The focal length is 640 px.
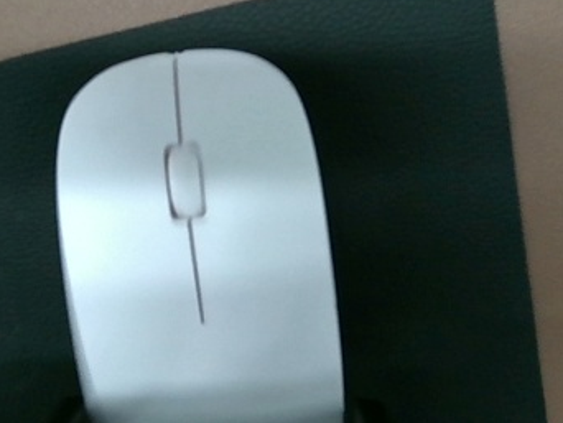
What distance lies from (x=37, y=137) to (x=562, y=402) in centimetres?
15.6

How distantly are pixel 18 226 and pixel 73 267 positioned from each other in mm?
32

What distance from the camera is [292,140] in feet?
0.44

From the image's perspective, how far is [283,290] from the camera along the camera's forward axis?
0.450 feet

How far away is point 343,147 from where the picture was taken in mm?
154

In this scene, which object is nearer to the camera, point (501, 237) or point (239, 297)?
point (239, 297)

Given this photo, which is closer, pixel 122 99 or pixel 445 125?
pixel 122 99

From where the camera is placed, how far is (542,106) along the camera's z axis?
154 millimetres

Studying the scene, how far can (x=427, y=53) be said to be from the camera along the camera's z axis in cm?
14.8

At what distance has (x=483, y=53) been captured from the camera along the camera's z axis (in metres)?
0.15

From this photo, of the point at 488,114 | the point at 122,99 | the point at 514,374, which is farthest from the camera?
the point at 514,374

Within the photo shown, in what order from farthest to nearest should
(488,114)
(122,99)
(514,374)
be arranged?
1. (514,374)
2. (488,114)
3. (122,99)

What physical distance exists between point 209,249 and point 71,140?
0.119 ft

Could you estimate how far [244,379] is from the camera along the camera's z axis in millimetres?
141

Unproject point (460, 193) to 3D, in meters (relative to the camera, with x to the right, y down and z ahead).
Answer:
(0.044, -0.005, 0.159)

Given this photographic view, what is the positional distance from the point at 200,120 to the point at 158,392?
60 millimetres

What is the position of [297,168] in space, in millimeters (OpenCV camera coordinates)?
(3, -9, 134)

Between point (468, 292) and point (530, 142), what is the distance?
1.62 inches

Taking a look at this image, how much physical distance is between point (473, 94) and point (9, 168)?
0.370 feet

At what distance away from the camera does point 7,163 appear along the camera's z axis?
152mm

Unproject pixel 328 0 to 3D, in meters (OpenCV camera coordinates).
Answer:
(0.011, -0.048, 0.143)

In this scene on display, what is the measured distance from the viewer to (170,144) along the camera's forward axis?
0.13 meters

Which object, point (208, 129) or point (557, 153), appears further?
point (557, 153)
